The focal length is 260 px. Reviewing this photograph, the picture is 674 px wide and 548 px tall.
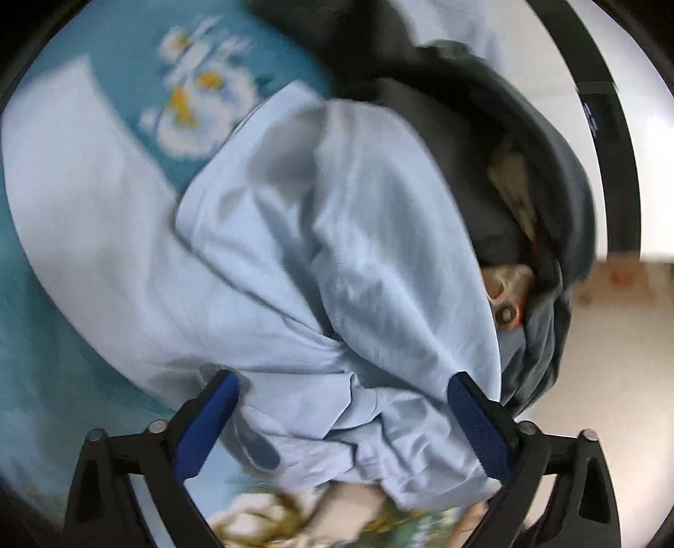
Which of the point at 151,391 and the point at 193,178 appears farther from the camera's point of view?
the point at 193,178

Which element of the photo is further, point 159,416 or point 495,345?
point 495,345

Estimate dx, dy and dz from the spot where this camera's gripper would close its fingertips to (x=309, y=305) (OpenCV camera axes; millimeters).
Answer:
(-22, -28, 60)

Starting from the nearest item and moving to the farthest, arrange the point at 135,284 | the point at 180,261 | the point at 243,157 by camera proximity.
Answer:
the point at 135,284
the point at 180,261
the point at 243,157

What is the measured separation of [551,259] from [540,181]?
0.241 ft

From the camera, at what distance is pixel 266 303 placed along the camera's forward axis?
0.577 ft

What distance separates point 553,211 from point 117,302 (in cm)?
33.5

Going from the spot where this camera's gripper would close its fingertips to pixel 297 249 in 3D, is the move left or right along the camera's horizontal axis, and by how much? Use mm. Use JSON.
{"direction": "left", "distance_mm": 28}

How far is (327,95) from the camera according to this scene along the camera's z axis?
229 millimetres

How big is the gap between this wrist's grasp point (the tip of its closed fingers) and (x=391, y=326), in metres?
0.063

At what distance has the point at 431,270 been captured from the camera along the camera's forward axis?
0.170 meters

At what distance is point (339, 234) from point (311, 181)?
0.043 meters

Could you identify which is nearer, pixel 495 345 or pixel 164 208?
pixel 164 208

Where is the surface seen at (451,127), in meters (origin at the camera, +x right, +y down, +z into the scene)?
(0.100, -0.151, 0.181)

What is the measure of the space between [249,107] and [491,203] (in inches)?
8.76

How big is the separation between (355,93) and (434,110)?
0.097m

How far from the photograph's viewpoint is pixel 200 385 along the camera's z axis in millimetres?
144

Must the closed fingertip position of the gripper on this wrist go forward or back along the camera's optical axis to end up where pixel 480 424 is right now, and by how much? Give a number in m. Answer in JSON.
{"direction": "back", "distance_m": 0.052}

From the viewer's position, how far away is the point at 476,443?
0.081 m

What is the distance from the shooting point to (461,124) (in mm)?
190

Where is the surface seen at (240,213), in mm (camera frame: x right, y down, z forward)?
(-63, -53, 151)

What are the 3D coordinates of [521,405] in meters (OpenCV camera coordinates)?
(0.245, 0.147, 0.265)

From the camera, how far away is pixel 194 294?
0.151 meters

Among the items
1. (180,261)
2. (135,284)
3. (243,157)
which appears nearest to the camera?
(135,284)

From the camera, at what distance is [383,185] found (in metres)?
0.149

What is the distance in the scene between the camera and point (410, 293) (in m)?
0.176
